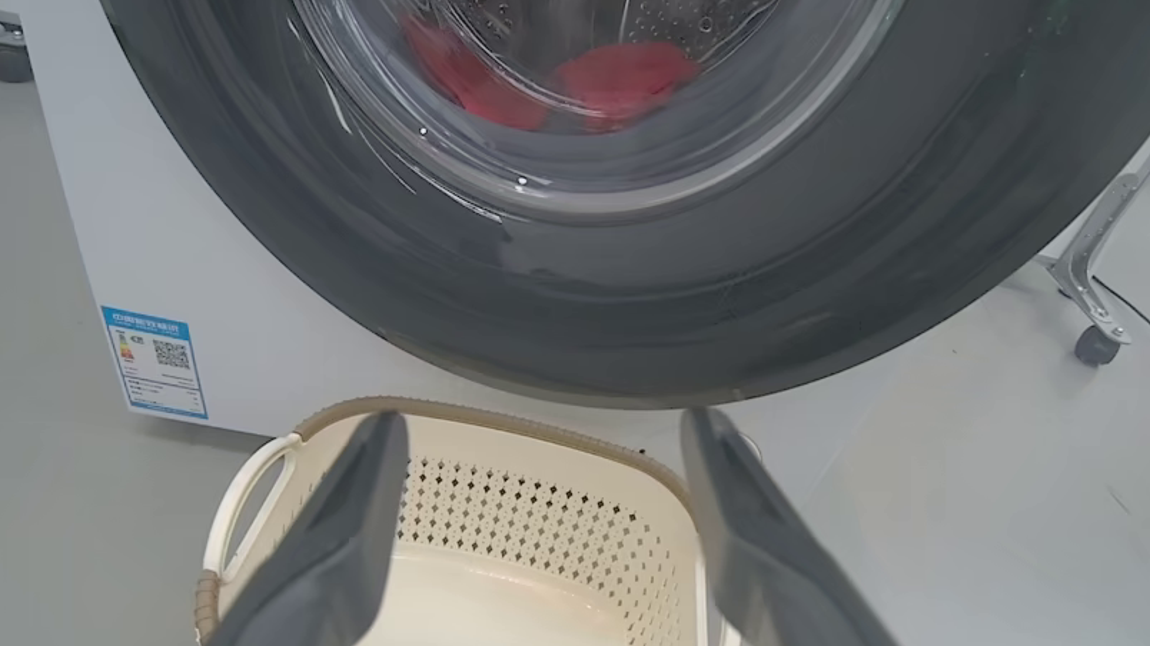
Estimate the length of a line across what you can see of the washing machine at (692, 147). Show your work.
Actual size ≈ 53.7 cm
Edges: (53, 147), (1137, 147)
Size in the image = 1137 − 53 = 1084 px
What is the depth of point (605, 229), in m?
0.369
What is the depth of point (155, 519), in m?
0.499
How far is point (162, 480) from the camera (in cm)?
52.4
